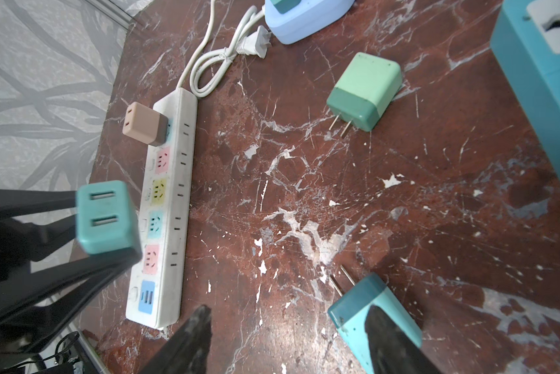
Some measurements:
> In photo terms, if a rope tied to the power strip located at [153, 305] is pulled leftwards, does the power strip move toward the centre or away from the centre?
away from the centre
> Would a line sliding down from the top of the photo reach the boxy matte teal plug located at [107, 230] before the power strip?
yes
